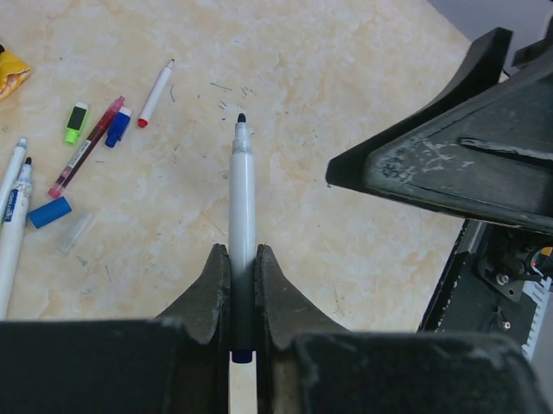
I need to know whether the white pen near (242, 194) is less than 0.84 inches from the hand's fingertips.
no
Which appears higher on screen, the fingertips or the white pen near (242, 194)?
the white pen near (242, 194)
